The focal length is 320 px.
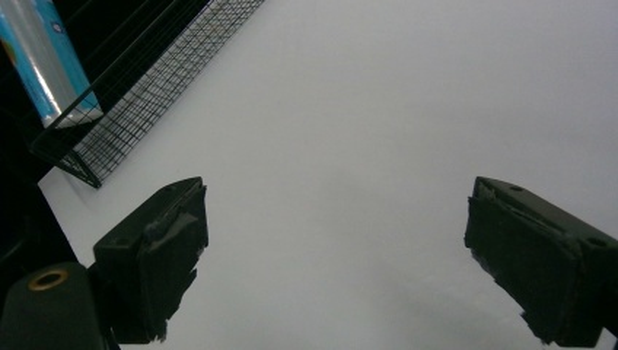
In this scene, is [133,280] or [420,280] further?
[420,280]

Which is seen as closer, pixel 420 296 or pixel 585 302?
pixel 585 302

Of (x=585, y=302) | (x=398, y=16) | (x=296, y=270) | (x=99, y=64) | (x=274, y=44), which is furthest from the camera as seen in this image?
(x=99, y=64)

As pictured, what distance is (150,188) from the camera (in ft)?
1.066

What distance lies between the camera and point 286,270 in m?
0.203

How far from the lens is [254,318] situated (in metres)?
0.195

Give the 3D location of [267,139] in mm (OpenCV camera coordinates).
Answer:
(-36, -31, 280)

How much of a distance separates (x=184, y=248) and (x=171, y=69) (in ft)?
1.470

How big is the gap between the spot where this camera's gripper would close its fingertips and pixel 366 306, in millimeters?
89

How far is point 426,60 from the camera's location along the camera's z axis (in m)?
0.244

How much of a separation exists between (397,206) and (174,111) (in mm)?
311

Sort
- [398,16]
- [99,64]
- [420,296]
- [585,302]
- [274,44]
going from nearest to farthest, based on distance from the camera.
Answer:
[585,302], [420,296], [398,16], [274,44], [99,64]

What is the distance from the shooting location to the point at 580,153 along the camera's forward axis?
161mm

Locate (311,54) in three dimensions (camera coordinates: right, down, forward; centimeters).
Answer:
(0.3, -12.1, 31.9)

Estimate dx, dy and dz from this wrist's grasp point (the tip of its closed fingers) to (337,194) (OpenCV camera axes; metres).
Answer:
(0.011, 0.007, 0.103)

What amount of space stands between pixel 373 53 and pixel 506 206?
22.9cm

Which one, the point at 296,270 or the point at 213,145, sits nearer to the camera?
the point at 296,270

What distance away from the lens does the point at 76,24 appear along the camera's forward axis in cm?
46.3

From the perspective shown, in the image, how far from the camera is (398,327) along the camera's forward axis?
15.7 cm

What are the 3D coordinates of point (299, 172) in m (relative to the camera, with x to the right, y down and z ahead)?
(-0.007, -0.001, 0.242)

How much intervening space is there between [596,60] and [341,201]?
17.1 cm

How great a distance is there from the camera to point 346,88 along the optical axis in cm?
26.9

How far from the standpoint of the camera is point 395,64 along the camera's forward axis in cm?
25.7

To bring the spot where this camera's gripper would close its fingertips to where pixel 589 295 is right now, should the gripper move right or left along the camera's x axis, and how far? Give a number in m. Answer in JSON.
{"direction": "right", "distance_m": 0.045}

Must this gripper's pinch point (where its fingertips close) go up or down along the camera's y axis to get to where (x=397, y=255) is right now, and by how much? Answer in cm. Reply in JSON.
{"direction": "down", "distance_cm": 3.9}

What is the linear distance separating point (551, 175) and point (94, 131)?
53.7 cm
